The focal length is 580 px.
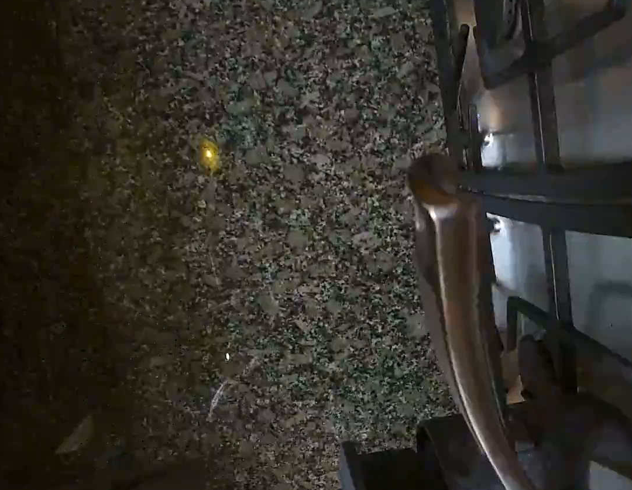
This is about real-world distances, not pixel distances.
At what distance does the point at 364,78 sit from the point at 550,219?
34.0cm

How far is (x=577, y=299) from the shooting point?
300 mm

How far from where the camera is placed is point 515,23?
0.344 meters

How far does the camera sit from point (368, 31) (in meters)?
0.603

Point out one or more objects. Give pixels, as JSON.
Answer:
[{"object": "pot handle", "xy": [454, 307]}]

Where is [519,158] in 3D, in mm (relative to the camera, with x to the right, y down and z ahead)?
(130, -59, 362)

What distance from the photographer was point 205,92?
61.3 cm

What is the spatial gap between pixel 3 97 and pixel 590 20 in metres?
0.587

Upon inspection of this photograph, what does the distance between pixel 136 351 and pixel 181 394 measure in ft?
0.226

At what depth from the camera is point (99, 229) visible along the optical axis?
0.628 metres

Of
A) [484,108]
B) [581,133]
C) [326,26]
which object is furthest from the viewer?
[326,26]

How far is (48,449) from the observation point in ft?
2.141

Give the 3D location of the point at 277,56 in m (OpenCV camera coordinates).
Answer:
(-0.042, -0.195, 0.608)

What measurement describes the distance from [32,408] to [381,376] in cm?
40.1

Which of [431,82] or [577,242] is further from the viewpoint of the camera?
[431,82]

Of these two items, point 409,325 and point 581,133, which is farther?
point 409,325

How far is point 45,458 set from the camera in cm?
65.4

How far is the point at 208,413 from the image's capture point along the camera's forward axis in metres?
0.646
